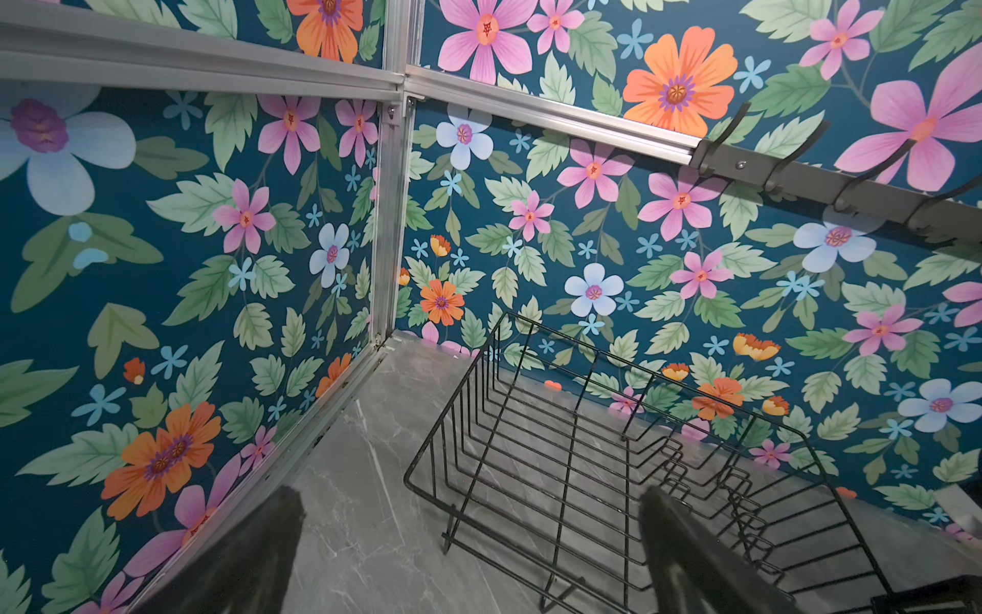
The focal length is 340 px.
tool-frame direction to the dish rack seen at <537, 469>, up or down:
down
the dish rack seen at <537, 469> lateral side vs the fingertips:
right
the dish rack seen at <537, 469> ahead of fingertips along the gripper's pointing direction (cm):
27.0
